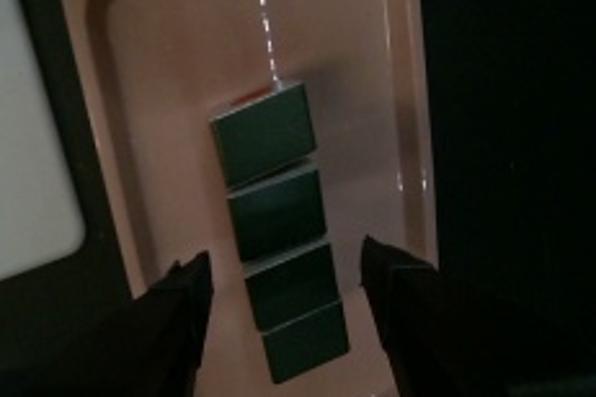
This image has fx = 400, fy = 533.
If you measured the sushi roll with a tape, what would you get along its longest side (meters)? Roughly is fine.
Approximately 0.03 m.
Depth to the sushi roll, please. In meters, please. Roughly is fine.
Around 0.16 m.
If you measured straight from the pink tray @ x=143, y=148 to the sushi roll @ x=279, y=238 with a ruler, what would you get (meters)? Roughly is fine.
About 0.07 m, straight-line.
